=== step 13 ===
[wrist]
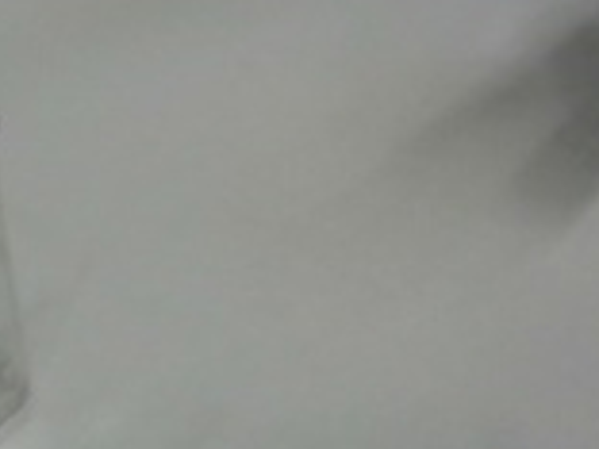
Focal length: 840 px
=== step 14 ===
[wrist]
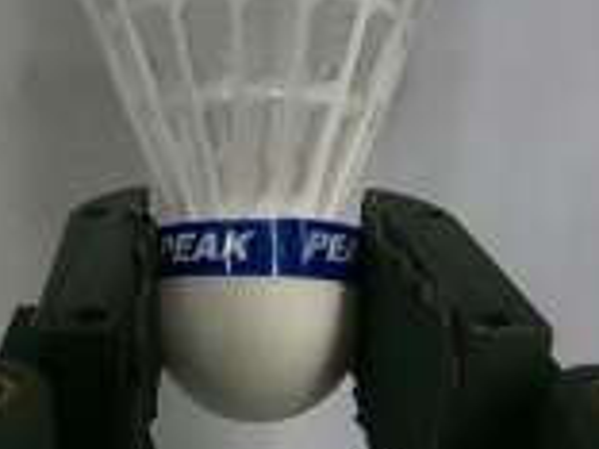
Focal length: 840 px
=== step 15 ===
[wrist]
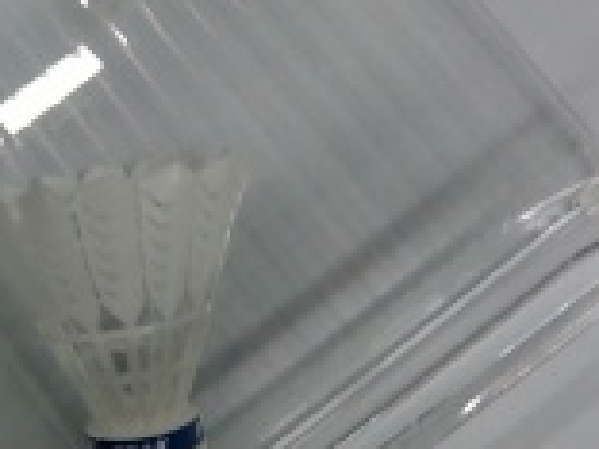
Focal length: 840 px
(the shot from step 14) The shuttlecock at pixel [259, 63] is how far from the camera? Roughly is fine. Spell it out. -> Eighty-three millimetres
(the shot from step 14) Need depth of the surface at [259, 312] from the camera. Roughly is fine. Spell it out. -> Eighty-three millimetres
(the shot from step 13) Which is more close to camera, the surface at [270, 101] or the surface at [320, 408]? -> The surface at [320, 408]
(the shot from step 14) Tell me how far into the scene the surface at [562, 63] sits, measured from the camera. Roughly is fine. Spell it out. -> Two hundred four millimetres
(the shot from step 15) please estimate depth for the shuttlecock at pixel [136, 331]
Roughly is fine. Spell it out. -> One hundred seventy-two millimetres
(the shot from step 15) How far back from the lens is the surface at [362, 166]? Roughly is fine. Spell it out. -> Two hundred nineteen millimetres
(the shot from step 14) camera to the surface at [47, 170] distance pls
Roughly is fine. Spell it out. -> One hundred eighty-nine millimetres
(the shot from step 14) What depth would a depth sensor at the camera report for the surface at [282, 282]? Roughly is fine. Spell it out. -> Eighty-four millimetres
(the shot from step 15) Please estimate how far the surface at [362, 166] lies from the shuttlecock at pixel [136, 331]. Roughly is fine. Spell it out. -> Seventy-eight millimetres
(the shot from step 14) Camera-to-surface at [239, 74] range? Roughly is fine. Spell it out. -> Eighty-three millimetres
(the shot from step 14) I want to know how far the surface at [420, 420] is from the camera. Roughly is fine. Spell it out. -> Eighty millimetres
